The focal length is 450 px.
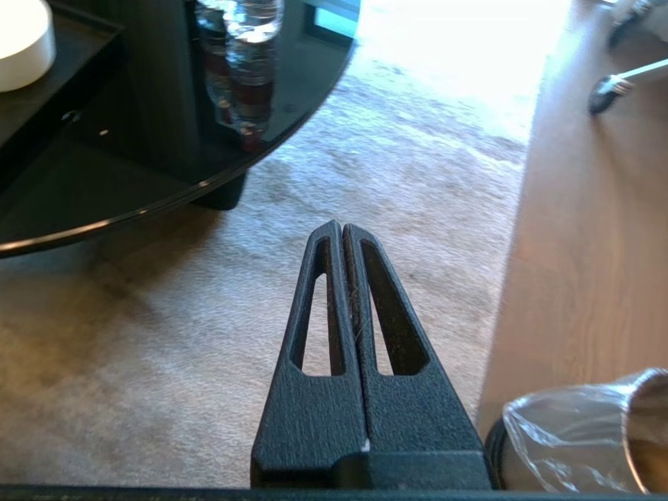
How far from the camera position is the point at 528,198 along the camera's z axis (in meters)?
1.100

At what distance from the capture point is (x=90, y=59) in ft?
1.516

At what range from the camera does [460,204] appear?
1044 millimetres

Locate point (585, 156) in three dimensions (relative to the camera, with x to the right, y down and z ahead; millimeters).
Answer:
(661, -250, 1218)

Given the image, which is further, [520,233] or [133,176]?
[520,233]

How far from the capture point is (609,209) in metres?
1.139

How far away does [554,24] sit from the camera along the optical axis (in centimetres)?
150.2

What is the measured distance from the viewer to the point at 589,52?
1.461 metres

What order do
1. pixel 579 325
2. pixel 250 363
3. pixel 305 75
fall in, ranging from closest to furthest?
pixel 305 75
pixel 250 363
pixel 579 325

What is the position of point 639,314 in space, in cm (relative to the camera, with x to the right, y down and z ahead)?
(65.1, 13.6, 99.2)

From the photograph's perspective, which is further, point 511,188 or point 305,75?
point 511,188

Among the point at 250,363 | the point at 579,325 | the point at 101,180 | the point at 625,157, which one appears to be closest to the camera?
the point at 101,180

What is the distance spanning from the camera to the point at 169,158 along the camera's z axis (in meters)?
0.425

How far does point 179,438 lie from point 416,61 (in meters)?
1.120

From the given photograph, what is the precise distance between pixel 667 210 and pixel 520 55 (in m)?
0.597

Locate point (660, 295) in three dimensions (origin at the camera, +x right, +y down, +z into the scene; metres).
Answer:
(0.720, 0.099, 1.029)

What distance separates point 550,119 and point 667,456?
0.917 meters

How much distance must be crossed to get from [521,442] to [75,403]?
660 millimetres

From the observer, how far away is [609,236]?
1.092m

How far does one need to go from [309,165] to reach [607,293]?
0.711 metres

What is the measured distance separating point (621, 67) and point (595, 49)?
0.096m

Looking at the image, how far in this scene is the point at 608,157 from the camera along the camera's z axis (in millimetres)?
1233

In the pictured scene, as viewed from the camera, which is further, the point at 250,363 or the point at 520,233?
the point at 520,233
